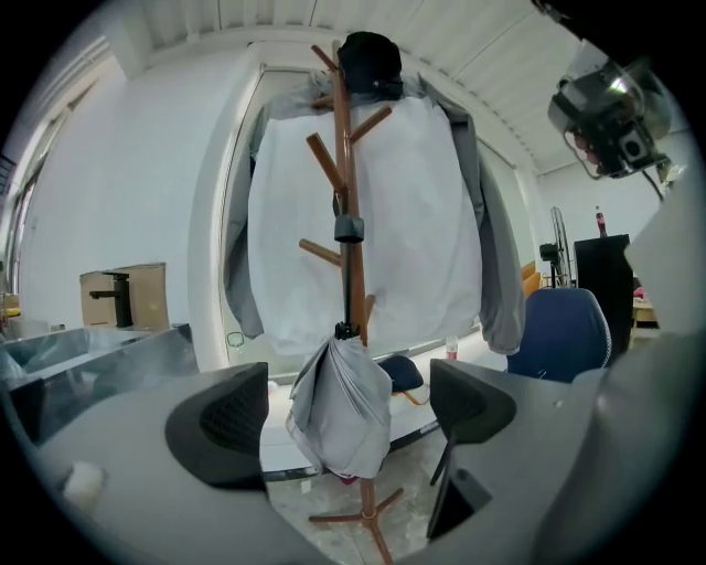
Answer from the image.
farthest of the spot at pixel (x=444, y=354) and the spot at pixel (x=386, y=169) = The spot at pixel (x=444, y=354)
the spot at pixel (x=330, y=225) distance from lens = 27.5 centimeters
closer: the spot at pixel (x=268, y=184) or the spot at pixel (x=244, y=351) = The spot at pixel (x=268, y=184)
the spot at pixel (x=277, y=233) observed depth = 26.6 centimeters
